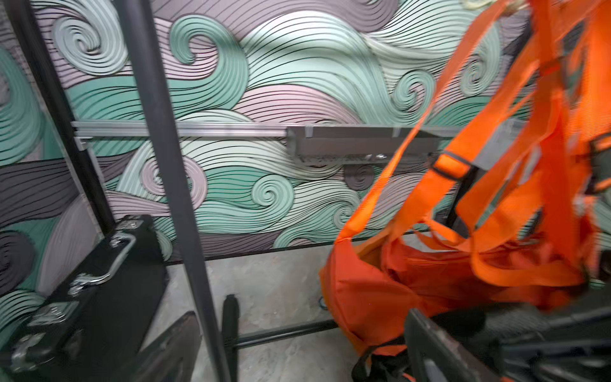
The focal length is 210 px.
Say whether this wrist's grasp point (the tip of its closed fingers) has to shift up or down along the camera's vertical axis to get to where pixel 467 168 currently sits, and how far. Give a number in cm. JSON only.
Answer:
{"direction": "up", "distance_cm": 8.1}

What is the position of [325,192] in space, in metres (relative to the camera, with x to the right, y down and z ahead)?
(0.082, -0.007, 0.739)

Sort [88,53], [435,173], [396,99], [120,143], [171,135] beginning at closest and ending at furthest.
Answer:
[171,135], [435,173], [88,53], [120,143], [396,99]

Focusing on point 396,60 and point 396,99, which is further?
point 396,99

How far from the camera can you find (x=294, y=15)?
49.8 cm

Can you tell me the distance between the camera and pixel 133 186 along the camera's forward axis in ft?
1.893

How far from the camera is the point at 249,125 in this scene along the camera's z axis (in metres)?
0.553

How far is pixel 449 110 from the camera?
710 mm

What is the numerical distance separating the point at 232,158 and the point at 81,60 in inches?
13.65

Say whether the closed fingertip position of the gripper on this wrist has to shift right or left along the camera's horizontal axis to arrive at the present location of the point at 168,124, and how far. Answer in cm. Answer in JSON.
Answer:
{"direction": "left", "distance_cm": 10.7}

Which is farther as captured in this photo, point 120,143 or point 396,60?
point 396,60

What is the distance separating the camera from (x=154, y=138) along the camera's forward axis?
0.169m

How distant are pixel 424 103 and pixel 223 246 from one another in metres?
0.790

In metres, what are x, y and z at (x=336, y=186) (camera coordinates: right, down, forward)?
(0.119, -0.026, 0.739)

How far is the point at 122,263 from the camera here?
0.387 meters

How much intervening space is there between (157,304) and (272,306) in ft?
0.925

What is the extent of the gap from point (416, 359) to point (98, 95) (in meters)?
0.681

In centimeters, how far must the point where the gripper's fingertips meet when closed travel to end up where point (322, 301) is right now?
53.3

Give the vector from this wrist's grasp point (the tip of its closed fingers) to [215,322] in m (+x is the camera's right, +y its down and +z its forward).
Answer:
(-0.114, 0.108, 0.188)

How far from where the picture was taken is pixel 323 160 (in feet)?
1.677

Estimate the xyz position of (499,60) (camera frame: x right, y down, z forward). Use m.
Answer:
(0.626, -0.397, 0.676)

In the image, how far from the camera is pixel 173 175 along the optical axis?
186 millimetres

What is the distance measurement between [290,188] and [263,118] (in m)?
0.221

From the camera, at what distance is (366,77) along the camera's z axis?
0.602 metres

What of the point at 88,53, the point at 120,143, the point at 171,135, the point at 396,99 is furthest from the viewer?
the point at 396,99

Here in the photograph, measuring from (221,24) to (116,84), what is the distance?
10.39 inches

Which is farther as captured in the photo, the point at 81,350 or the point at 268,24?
the point at 268,24
